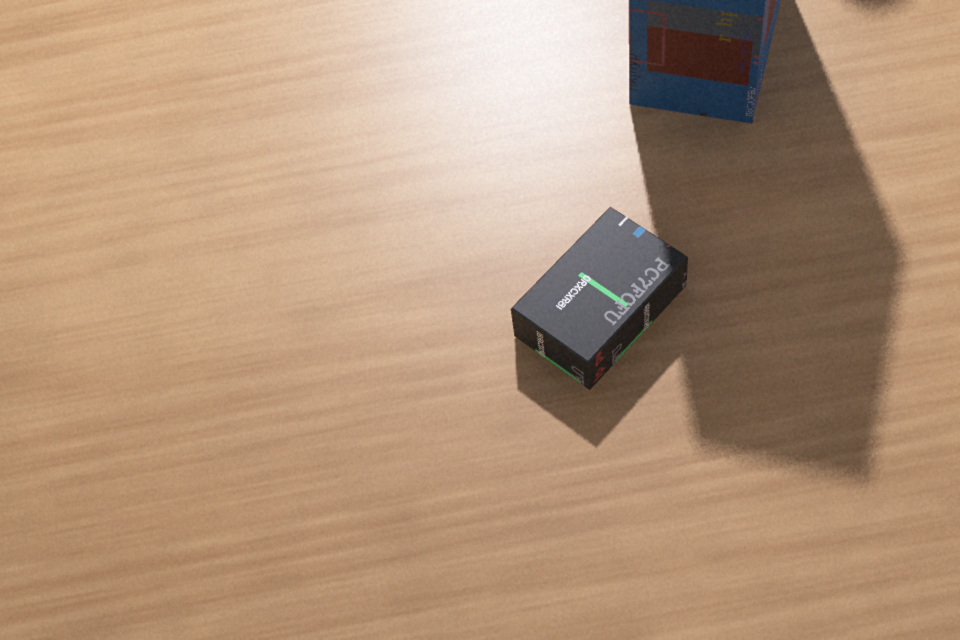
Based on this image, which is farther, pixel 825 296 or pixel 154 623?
pixel 825 296

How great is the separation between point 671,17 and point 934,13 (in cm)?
16.7

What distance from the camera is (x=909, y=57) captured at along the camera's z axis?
77.5 cm

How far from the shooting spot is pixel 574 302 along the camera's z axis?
68.7 centimetres

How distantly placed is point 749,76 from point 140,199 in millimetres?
311

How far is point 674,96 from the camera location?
0.759m

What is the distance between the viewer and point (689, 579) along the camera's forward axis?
643 mm

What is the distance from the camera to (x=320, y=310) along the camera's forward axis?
2.390 ft

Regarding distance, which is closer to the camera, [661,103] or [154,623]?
[154,623]

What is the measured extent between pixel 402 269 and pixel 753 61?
19.5 cm

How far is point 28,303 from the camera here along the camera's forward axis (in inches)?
29.35

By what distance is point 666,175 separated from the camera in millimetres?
751

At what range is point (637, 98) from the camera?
0.769 meters

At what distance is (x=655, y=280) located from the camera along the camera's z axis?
2.261ft

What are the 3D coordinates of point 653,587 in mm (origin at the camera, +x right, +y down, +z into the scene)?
(74, 114, 643)

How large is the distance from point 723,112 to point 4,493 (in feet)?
1.287

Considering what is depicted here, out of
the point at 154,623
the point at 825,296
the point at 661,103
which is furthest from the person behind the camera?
the point at 661,103

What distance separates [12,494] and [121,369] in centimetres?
7.7

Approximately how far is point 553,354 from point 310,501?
12.8 cm

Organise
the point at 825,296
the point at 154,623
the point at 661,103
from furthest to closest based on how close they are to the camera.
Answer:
the point at 661,103, the point at 825,296, the point at 154,623

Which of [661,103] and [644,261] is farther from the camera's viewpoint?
[661,103]

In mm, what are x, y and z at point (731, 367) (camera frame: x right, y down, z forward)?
(115, 22, 693)

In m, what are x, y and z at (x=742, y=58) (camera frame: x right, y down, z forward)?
(0.125, -0.125, 0.722)
